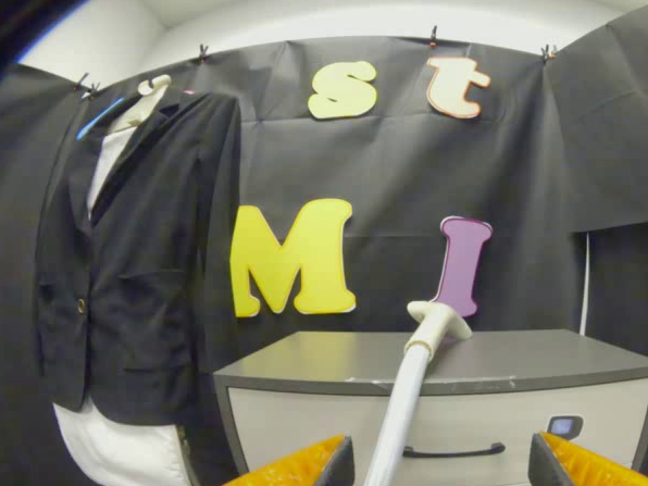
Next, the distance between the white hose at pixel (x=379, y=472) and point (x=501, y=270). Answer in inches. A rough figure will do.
31

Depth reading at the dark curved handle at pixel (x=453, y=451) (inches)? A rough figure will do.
11

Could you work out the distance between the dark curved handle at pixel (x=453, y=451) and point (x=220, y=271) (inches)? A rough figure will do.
16

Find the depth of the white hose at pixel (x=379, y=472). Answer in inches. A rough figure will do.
9

